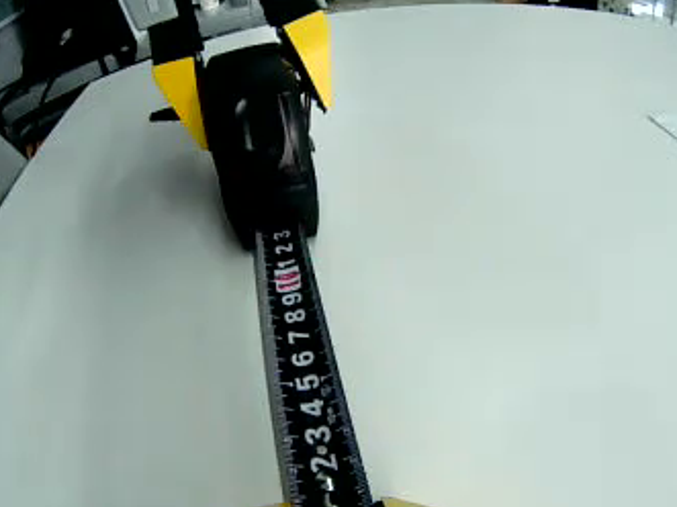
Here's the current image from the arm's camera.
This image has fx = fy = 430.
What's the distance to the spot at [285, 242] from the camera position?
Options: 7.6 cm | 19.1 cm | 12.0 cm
19.1 cm
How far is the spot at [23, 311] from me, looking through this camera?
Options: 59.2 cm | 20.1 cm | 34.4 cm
20.1 cm
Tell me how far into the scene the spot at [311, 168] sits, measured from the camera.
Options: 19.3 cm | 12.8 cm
19.3 cm
